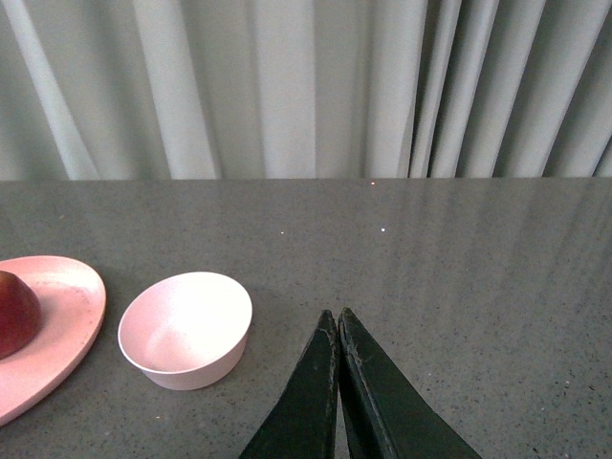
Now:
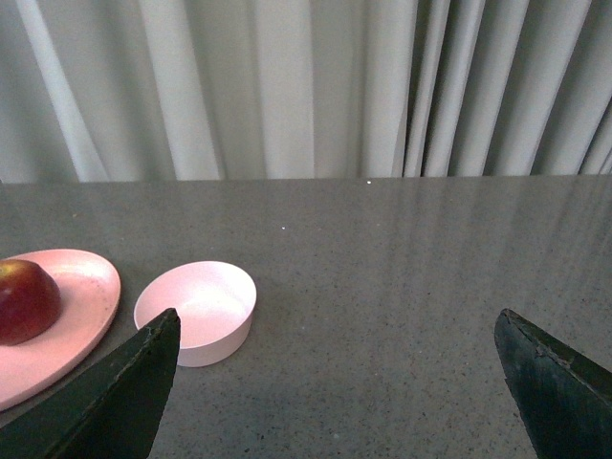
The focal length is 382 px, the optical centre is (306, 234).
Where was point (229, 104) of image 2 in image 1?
[226, 100]
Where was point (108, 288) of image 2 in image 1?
[93, 299]
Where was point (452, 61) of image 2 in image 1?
[464, 56]
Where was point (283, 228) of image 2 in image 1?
[282, 232]
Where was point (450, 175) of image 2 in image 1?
[458, 176]
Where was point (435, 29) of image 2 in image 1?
[447, 21]
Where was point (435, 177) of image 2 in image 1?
[443, 178]
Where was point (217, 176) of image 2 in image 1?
[213, 174]
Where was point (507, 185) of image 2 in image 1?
[518, 188]
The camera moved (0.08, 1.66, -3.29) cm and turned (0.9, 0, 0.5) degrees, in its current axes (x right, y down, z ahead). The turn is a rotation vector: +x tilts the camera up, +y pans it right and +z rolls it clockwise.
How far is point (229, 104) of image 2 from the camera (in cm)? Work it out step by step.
In image 1: (226, 100)
Lens distortion: small
Corrected for the turn = (226, 100) rotated by (-0.9, 0, -0.5) degrees = (225, 107)
Disparity in x = 225 - 229 = -4 px, too small to triangulate
Depth ~ 68.7 cm
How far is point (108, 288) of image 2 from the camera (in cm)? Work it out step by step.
In image 1: (93, 299)
Lens distortion: small
Corrected for the turn = (93, 299) rotated by (-0.9, 0, -0.5) degrees = (93, 307)
Disparity in y = 307 - 288 = 19 px
Pixels from centre = 307 - 234 = 73 px
Depth = (focal length * move down - pixels from centre * move ahead) / disparity = (382 * 1.66 - 73 * (-3.29)) / 19 = (634.12 - (-240.17)) / 19 = 874.29 / 19 = 46.0 cm
